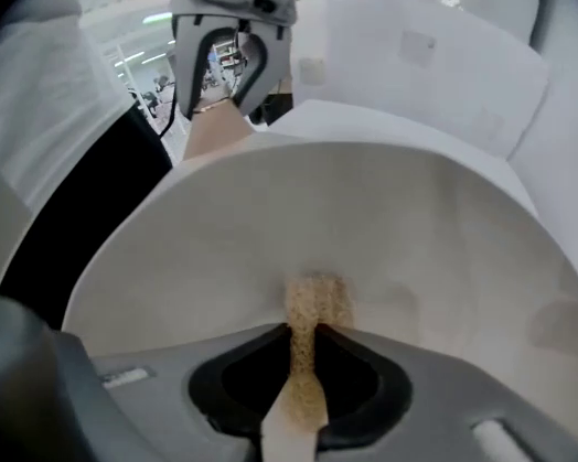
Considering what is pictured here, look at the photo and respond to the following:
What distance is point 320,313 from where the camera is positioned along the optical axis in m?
0.10

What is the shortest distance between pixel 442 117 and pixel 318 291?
386 mm

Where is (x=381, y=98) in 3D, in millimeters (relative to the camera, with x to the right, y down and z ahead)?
(174, -265, 252)

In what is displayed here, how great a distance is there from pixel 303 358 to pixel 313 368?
0.01m

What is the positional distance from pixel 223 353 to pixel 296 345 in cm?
5.3

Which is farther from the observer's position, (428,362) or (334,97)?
(334,97)

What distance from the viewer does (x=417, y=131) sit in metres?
0.20

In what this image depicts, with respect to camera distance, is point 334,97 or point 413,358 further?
point 334,97

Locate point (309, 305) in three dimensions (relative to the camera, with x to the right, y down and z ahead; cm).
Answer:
(1.3, 5.1, 10.6)

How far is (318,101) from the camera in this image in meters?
0.27

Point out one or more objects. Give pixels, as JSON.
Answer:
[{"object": "pan", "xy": [415, 244]}]

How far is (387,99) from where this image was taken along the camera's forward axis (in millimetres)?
247

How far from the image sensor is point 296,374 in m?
0.09

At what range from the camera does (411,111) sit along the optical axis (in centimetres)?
23.5

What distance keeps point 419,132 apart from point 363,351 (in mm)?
311

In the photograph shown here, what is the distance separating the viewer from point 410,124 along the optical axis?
216 mm

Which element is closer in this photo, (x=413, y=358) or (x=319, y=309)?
(x=413, y=358)

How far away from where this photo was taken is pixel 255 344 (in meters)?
0.07
